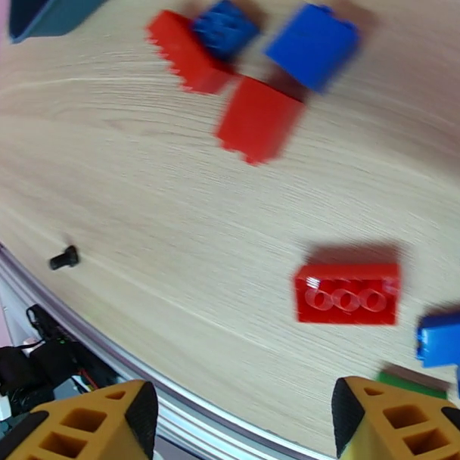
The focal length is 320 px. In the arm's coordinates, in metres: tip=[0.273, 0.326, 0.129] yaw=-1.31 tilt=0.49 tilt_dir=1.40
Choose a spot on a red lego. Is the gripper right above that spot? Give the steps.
Red lego: pixel (334, 294)
Where the gripper would land: (322, 280)
Gap right in the image ~ 0.008 m
Gap up in the image ~ -0.007 m
Image right, in the arm's axes = (cos(yaw), sin(yaw)) = (cos(-1.31), sin(-1.31)) = (0.258, -0.966)
Image up, in the arm's axes = (-sin(yaw), cos(yaw)) = (0.966, 0.258)
Move = gap right * image right + gap up * image up = 0.008 * (0.258, -0.966) + (-0.007) * (0.966, 0.258) = (-0.005, -0.010) m
New position = tip + move = (0.273, 0.326) + (-0.005, -0.010) = (0.268, 0.316) m
Distance to move = sqrt((-0.005)**2 + (-0.010)**2) = 0.011 m
Lined up (within 0.02 m)? 0.011 < 0.02, so yes
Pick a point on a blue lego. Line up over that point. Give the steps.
Blue lego: pixel (317, 41)
Where the gripper would land: (322, 280)
Gap right in the image ~ -0.001 m
Gap up in the image ~ 0.128 m
Image right, in the arm's axes = (cos(yaw), sin(yaw)) = (cos(-1.31), sin(-1.31)) = (0.258, -0.966)
Image up, in the arm's axes = (-sin(yaw), cos(yaw)) = (0.966, 0.258)
Move = gap right * image right + gap up * image up = -0.001 * (0.258, -0.966) + 0.128 * (0.966, 0.258) = (0.123, 0.034) m
New position = tip + move = (0.273, 0.326) + (0.123, 0.034) = (0.396, 0.360) m
Distance to move = sqrt(0.123**2 + 0.034**2) = 0.128 m
Lined up already (within 0.02 m)? 0.128 >= 0.02, so no
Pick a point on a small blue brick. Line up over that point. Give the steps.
Small blue brick: pixel (225, 31)
Where the gripper would land: (322, 280)
Gap right in the image ~ -0.058 m
Gap up in the image ~ 0.147 m
Image right, in the arm's axes = (cos(yaw), sin(yaw)) = (cos(-1.31), sin(-1.31)) = (0.258, -0.966)
Image up, in the arm's axes = (-sin(yaw), cos(yaw)) = (0.966, 0.258)
Move = gap right * image right + gap up * image up = -0.058 * (0.258, -0.966) + 0.147 * (0.966, 0.258) = (0.127, 0.094) m
New position = tip + move = (0.273, 0.326) + (0.127, 0.094) = (0.400, 0.420) m
Distance to move = sqrt(0.127**2 + 0.094**2) = 0.158 m
Lined up already (within 0.02 m)? 0.158 >= 0.02, so no
